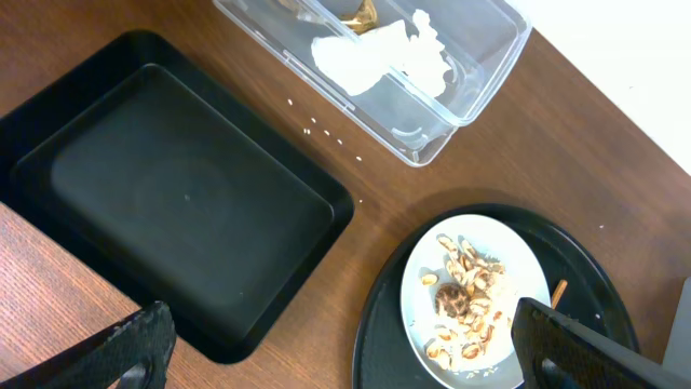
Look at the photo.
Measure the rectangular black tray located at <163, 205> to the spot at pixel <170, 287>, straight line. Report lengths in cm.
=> 7.5
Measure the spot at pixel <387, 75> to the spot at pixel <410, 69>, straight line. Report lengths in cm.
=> 10.8
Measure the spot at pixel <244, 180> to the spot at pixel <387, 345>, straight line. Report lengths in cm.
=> 21.7
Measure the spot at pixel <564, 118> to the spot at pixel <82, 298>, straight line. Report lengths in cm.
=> 61.7
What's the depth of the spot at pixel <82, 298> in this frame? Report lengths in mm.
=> 291
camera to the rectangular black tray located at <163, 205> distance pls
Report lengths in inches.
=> 12.8
